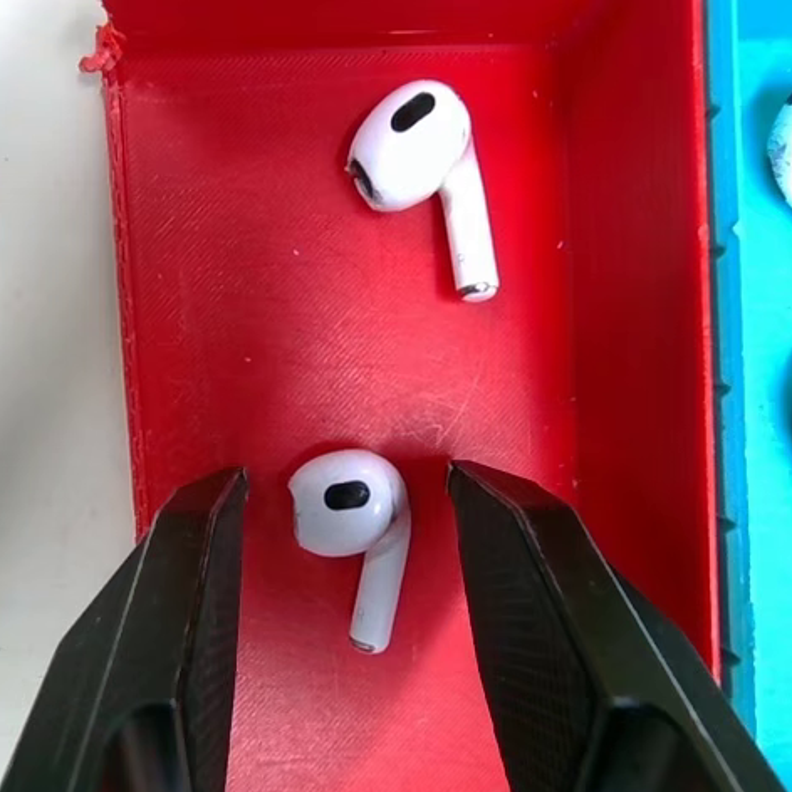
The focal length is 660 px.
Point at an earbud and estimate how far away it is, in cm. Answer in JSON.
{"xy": [411, 150], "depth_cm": 10.0}
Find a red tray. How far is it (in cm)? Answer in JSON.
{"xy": [296, 326], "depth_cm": 11.1}
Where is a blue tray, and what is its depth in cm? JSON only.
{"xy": [784, 284], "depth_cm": 11.5}
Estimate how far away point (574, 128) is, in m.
0.110
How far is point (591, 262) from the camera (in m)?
0.109
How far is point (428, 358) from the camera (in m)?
0.112
